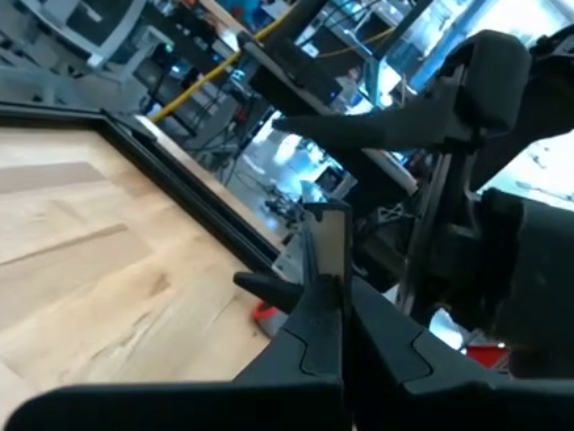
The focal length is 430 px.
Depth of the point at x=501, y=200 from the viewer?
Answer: 0.6 ft
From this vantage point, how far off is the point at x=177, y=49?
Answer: 8.8 ft
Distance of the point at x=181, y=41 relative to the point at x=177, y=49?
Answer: 0.3 ft
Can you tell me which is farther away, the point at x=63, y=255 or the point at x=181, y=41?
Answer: the point at x=181, y=41
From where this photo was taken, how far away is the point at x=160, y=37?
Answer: 7.8 ft
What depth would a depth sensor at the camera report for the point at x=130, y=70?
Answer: 7.1 ft
